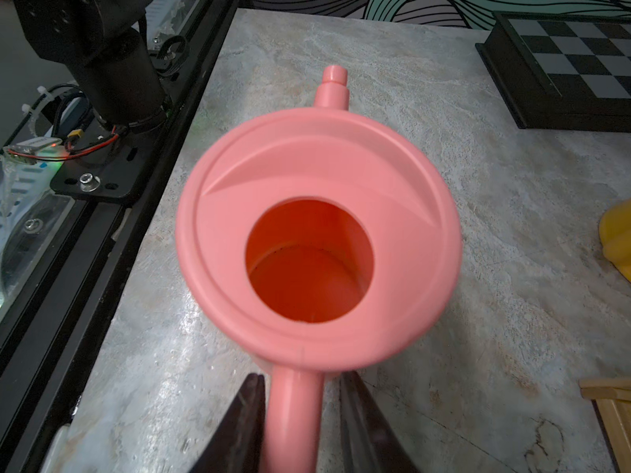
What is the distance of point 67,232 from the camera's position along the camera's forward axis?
0.652 feet

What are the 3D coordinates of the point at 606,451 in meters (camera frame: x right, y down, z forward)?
(0.166, 0.116, 0.166)

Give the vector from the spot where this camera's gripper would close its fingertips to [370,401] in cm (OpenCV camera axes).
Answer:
(2.2, -0.4, -1.5)

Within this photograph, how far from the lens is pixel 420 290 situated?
0.255 feet

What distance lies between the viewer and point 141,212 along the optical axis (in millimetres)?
211

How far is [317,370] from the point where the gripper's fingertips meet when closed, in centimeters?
3.0

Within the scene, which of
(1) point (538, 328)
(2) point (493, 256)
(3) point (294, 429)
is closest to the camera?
(3) point (294, 429)

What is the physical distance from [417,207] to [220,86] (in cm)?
29.0

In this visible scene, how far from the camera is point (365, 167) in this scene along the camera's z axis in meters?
0.097

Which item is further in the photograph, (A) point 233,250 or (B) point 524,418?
(B) point 524,418

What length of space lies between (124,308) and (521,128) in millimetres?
391

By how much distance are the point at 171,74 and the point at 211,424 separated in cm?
31.0

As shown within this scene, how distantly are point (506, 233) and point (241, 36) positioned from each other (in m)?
0.371

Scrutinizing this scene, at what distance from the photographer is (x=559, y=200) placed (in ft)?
0.815

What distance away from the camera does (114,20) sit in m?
0.176

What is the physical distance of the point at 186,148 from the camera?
0.250 meters

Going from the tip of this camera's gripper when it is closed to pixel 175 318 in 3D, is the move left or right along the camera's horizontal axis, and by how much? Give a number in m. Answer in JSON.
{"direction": "left", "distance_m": 0.092}

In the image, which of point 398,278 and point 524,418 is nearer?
point 398,278

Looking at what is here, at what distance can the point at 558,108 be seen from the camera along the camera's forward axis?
279 millimetres

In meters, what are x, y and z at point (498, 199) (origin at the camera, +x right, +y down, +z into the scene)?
(0.158, -0.030, 0.245)

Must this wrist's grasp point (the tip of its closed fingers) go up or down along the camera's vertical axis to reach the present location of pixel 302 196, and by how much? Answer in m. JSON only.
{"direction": "up", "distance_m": 0.062}

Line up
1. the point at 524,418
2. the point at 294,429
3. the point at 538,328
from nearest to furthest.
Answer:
1. the point at 294,429
2. the point at 524,418
3. the point at 538,328

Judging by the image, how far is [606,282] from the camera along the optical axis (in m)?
0.215

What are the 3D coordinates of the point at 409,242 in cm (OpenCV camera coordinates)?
(2.9, 0.2, 8.6)

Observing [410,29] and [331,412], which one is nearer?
[331,412]

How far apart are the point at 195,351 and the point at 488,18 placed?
575 millimetres

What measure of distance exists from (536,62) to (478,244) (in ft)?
0.721
